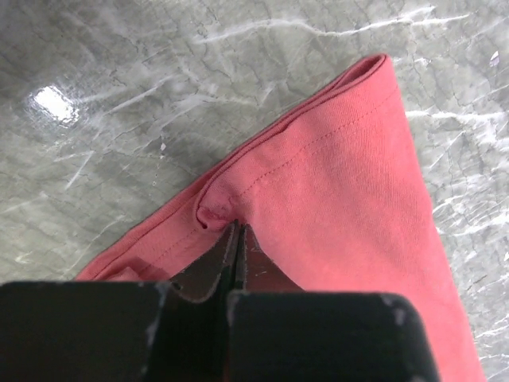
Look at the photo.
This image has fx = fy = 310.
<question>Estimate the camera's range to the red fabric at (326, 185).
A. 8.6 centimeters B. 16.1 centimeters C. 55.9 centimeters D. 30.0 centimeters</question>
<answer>B</answer>
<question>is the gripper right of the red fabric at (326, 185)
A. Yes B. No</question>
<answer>B</answer>
